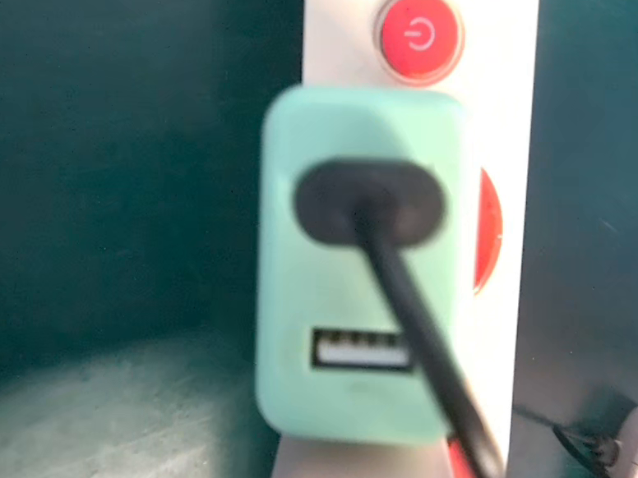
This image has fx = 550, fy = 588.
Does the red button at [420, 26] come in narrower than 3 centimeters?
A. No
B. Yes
B. Yes
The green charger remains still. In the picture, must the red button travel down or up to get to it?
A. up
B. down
B. down
